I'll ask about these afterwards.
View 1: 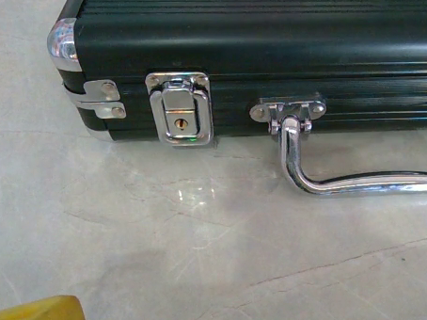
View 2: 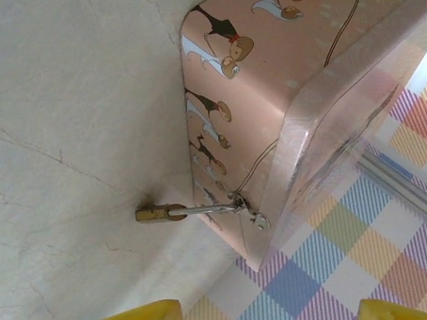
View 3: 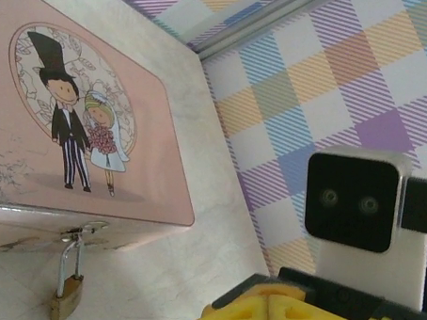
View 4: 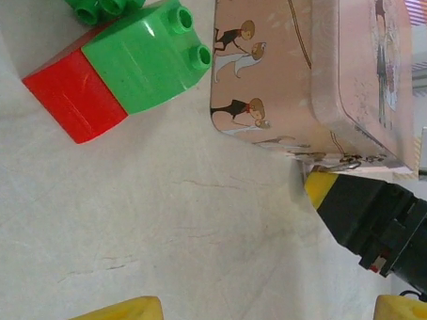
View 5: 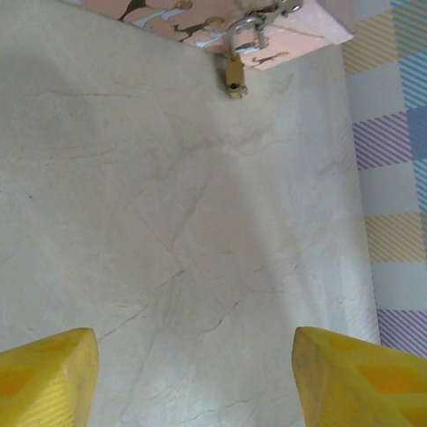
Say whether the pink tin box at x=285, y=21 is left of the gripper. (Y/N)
N
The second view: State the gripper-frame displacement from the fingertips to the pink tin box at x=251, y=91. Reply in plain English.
Approximately 0.7 centimeters to the left, 3.2 centimeters up and 10.4 centimeters forward.
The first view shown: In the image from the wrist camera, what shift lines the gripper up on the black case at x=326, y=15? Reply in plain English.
About 2.6 centimeters to the right and 6.5 centimeters up.
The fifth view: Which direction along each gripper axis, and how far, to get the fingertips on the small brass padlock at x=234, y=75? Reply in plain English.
It needs 3.3 centimeters to the right, 5.1 centimeters up and 22.3 centimeters forward.
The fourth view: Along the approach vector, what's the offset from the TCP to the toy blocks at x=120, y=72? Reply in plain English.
7.9 centimeters along the approach axis.
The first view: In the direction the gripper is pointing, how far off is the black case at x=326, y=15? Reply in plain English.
That'd be 10.5 centimeters.
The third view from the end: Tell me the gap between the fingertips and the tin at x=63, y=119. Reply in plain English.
23.2 centimeters, roughly.
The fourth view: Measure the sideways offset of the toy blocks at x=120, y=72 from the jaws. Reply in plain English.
About 5.7 centimeters to the left, I think.
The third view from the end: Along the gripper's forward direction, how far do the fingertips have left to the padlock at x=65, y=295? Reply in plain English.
14.4 centimeters from the fingertips.
